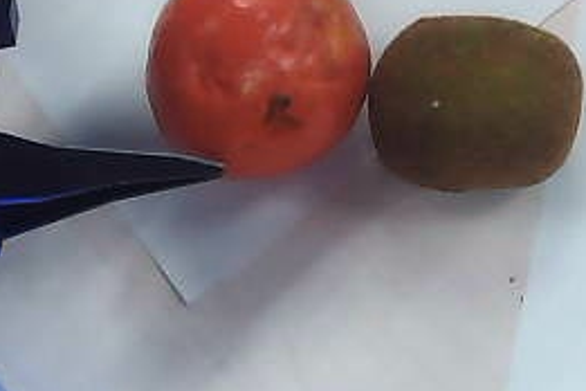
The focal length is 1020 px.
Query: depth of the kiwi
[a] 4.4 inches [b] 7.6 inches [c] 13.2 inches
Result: c
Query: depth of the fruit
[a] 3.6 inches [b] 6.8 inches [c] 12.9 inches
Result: c
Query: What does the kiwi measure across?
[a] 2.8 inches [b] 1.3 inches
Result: a
